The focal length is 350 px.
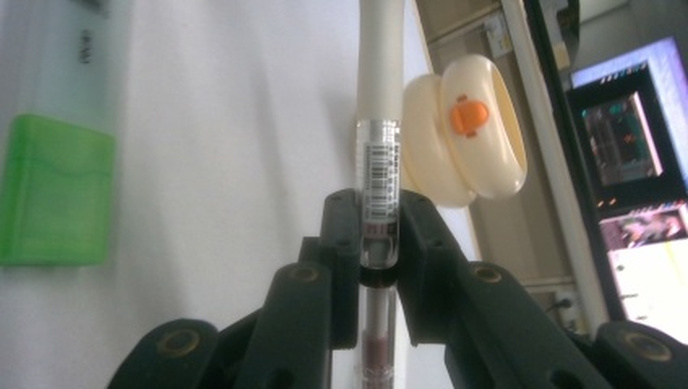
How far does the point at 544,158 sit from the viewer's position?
141.4cm

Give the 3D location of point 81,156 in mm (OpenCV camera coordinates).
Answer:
(-76, -11, 101)

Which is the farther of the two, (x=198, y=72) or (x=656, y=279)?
(x=656, y=279)

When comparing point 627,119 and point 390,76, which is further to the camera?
point 627,119

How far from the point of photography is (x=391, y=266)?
0.088m

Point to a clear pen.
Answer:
(378, 187)

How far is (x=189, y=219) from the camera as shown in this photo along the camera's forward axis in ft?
0.463

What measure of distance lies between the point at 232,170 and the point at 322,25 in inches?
6.19

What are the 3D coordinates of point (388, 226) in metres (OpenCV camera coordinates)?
(0.011, 0.008, 0.087)

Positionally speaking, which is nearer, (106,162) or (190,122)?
(106,162)

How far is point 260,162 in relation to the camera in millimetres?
180

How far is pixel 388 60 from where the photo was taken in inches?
3.35

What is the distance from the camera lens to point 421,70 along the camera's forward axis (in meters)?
0.439

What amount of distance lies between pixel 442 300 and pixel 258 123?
142 millimetres

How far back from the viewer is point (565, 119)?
1028 mm

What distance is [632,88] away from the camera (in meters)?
1.532

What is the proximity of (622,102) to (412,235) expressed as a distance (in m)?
1.959

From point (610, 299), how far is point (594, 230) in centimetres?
23.8
